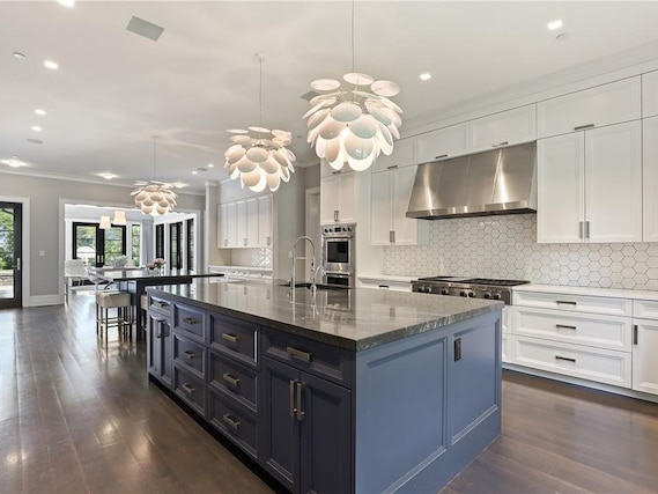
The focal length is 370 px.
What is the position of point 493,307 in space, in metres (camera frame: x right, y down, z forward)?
(1.01, 0.37, 2.22)

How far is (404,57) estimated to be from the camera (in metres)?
3.18

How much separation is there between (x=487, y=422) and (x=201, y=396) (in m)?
1.87

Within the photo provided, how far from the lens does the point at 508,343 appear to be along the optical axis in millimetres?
3596

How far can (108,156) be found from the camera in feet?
21.8

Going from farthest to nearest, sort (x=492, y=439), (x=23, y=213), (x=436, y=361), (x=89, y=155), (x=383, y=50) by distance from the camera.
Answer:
(x=23, y=213) > (x=89, y=155) > (x=383, y=50) > (x=492, y=439) > (x=436, y=361)

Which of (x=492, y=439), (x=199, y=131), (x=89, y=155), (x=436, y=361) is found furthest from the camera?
(x=89, y=155)

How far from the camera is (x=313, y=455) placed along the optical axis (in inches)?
63.4

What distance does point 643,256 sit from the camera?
10.6 ft

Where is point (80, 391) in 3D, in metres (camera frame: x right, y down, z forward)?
(-2.12, 1.23, 3.22)

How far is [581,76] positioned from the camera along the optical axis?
3.31 m

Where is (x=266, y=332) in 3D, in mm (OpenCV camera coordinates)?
(-316, 437, 1886)

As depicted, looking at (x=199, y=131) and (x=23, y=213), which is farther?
(x=23, y=213)

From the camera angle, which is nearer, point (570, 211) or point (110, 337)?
point (570, 211)

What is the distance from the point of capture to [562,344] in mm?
3246

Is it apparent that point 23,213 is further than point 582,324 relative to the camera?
Yes

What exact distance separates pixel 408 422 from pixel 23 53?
413cm

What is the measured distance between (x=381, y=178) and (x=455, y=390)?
11.9 ft

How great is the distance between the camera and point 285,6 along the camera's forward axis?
2.55 meters

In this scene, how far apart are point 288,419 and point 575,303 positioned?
278 cm

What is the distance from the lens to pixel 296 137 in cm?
550

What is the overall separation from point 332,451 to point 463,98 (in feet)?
12.5

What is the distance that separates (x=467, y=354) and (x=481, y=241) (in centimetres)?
265
